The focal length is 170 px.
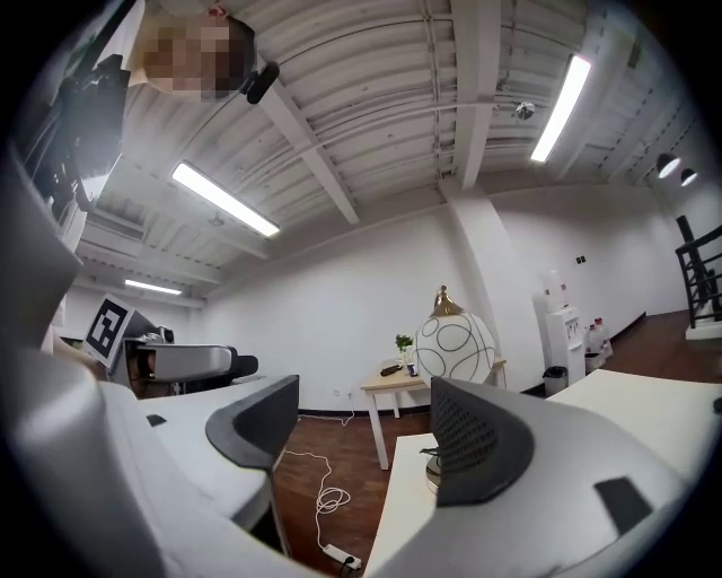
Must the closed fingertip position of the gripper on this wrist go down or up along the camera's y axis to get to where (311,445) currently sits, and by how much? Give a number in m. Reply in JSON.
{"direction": "down", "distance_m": 1.652}

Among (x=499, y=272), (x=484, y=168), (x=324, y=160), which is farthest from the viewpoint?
(x=484, y=168)

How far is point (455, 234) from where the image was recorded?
2.140 metres

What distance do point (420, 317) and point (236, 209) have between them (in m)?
2.378

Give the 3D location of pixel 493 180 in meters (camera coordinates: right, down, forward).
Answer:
(2.090, -1.787, 2.028)

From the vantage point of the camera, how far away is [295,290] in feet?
8.848

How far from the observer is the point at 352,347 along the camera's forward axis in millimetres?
2285

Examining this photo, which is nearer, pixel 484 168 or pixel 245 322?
pixel 484 168

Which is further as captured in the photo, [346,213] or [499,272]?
[346,213]

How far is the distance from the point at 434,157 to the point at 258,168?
7.129 feet

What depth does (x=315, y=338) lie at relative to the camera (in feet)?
8.078

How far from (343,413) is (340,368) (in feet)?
2.264

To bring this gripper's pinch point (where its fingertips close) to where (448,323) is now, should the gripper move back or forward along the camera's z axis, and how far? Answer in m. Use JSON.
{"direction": "forward", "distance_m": 0.126}

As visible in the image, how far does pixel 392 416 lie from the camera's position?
196.3 cm

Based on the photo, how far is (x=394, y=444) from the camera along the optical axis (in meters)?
1.341

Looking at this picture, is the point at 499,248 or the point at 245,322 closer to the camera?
the point at 499,248

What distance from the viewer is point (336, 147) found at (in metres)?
1.541

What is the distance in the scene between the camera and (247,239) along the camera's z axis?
241.1 centimetres

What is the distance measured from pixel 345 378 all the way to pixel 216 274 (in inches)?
143.45

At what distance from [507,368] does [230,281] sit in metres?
4.950

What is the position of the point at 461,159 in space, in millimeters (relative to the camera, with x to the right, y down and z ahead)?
(1232, -1640, 1620)

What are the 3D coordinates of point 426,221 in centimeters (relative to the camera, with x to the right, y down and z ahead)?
(93.2, -101.4, 227.5)

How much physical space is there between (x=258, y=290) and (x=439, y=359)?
11.295 feet

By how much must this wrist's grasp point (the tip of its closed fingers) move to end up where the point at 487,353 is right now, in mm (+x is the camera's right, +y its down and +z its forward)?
(181, 33, 91)

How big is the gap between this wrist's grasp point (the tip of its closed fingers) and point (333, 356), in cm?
243.5

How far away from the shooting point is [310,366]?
7.931ft

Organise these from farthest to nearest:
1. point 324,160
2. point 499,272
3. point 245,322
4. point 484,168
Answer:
point 245,322
point 484,168
point 499,272
point 324,160
